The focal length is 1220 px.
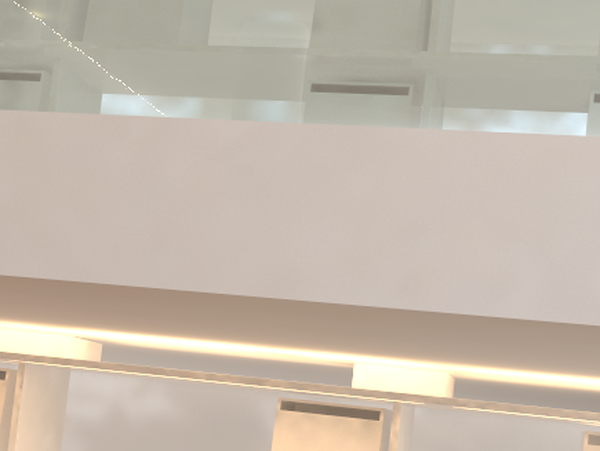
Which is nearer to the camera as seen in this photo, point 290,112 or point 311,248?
point 311,248

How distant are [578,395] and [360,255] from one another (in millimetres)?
1860

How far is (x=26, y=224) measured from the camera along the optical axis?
1.60 meters

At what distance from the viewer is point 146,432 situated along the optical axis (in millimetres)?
7018

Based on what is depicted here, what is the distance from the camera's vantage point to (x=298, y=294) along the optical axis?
151 cm

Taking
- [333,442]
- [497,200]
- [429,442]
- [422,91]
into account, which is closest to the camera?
[497,200]

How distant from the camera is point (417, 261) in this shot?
1.49m

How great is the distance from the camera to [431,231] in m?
1.49

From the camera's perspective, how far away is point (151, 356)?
3.73 metres

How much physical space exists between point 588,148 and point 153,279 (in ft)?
1.81

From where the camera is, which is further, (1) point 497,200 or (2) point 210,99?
(2) point 210,99

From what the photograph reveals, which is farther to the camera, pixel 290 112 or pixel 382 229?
pixel 290 112

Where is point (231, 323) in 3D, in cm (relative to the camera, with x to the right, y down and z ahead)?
(-11, 16, 201)

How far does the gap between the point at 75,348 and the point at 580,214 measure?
174 cm

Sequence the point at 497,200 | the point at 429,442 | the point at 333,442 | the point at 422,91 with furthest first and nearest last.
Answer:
the point at 429,442 > the point at 333,442 > the point at 422,91 > the point at 497,200

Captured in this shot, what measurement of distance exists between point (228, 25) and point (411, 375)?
1.22m

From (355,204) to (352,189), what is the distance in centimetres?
2

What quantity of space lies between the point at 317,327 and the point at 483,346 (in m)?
0.26

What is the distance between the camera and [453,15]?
1.65m

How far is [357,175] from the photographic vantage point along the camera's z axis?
1522 mm

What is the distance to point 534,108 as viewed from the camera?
161 centimetres

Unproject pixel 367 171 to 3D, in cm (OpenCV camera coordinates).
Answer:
(8, -6, 152)

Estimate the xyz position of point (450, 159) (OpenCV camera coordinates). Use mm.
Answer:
(180, -79, 1505)
